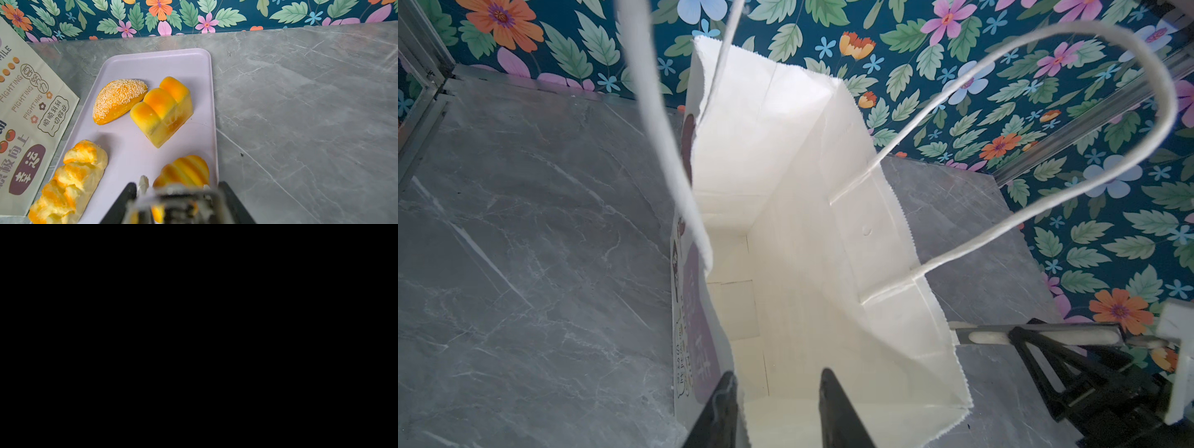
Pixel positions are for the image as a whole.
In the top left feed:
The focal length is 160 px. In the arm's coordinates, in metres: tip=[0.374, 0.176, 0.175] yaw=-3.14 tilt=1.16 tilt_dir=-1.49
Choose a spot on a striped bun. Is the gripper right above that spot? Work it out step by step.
Striped bun: pixel (181, 170)
Spot straight below the gripper: (173, 189)
Gap right in the picture ≈ -0.011 m, ignoring height (the point only appears right of the landing spot because of the viewpoint)
Gap up in the picture ≈ 0.041 m
Picture right, in the arm's axes = (cos(yaw), sin(yaw)) = (cos(-3.14), sin(-3.14)) = (-1.000, -0.002)
Picture up, in the arm's axes = (-sin(yaw), cos(yaw)) = (0.002, -1.000)
Move = gap right · picture right + gap up · picture up = -0.011 · (-1.000, -0.002) + 0.041 · (0.002, -1.000) = (0.011, -0.041) m
New position = tip + move = (0.374, 0.176) + (0.011, -0.041) = (0.385, 0.135) m
Distance to move = √(0.011² + (-0.041)²) = 0.042 m
Lined up (within 0.02 m)? 0.042 ≥ 0.02, so no
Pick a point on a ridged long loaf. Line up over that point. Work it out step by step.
Ridged long loaf: pixel (68, 188)
Spot straight below the gripper: (173, 189)
Gap right in the picture ≈ -0.166 m
Gap up in the picture ≈ 0.030 m
Picture right, in the arm's axes = (cos(yaw), sin(yaw)) = (cos(-3.14), sin(-3.14)) = (-1.000, -0.002)
Picture up, in the arm's axes = (-sin(yaw), cos(yaw)) = (0.002, -1.000)
Move = gap right · picture right + gap up · picture up = -0.166 · (-1.000, -0.002) + 0.030 · (0.002, -1.000) = (0.166, -0.030) m
New position = tip + move = (0.374, 0.176) + (0.166, -0.030) = (0.540, 0.146) m
Distance to move = √(0.166² + (-0.030)²) = 0.169 m
Lined up before the move (within 0.02 m)? 0.169 ≥ 0.02, so no
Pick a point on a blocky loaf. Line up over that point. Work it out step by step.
Blocky loaf: pixel (161, 109)
Spot straight below the gripper: (173, 189)
Gap right in the picture ≈ -0.034 m
Gap up in the picture ≈ 0.116 m
Picture right, in the arm's axes = (cos(yaw), sin(yaw)) = (cos(-3.14), sin(-3.14)) = (-1.000, -0.002)
Picture up, in the arm's axes = (-sin(yaw), cos(yaw)) = (0.002, -1.000)
Move = gap right · picture right + gap up · picture up = -0.034 · (-1.000, -0.002) + 0.116 · (0.002, -1.000) = (0.034, -0.116) m
New position = tip + move = (0.374, 0.176) + (0.034, -0.116) = (0.408, 0.060) m
Distance to move = √(0.034² + (-0.116)²) = 0.121 m
Lined up before the move (within 0.02 m)? 0.121 ≥ 0.02, so no
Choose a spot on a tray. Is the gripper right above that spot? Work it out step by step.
Tray: pixel (159, 63)
Spot straight below the gripper: (173, 189)
Gap right in the picture ≈ -0.064 m
Gap up in the picture ≈ 0.289 m
Picture right, in the arm's axes = (cos(yaw), sin(yaw)) = (cos(-3.14), sin(-3.14)) = (-1.000, -0.002)
Picture up, in the arm's axes = (-sin(yaw), cos(yaw)) = (0.002, -1.000)
Move = gap right · picture right + gap up · picture up = -0.064 · (-1.000, -0.002) + 0.289 · (0.002, -1.000) = (0.065, -0.289) m
New position = tip + move = (0.374, 0.176) + (0.065, -0.289) = (0.439, -0.113) m
Distance to move = √(0.065² + (-0.289)²) = 0.296 m
Lined up (within 0.02 m)? 0.296 ≥ 0.02, so no
